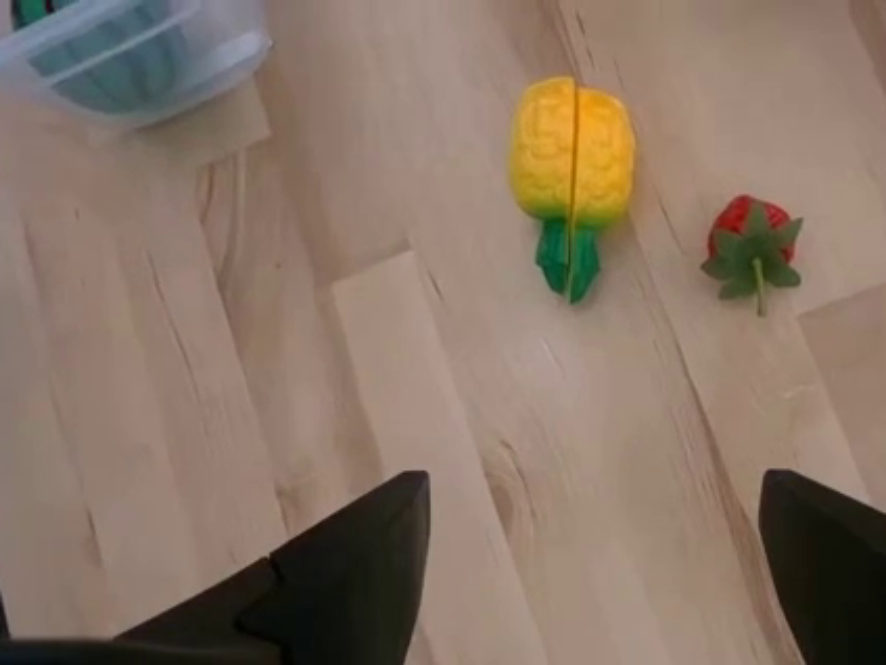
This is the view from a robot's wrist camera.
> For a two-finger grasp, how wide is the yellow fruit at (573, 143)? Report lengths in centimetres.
~4.4 cm
